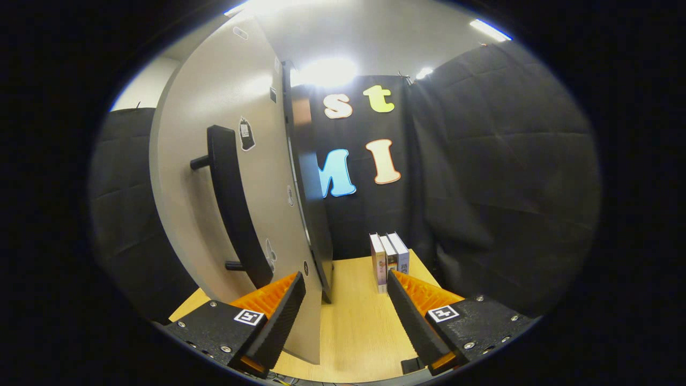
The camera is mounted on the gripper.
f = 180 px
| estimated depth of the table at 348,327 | 41.3 cm |
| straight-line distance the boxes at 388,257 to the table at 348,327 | 29.9 cm |
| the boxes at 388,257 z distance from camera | 49.3 cm |
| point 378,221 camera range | 102.4 cm |
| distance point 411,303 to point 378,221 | 95.1 cm |
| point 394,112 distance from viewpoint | 96.8 cm |
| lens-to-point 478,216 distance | 74.3 cm |
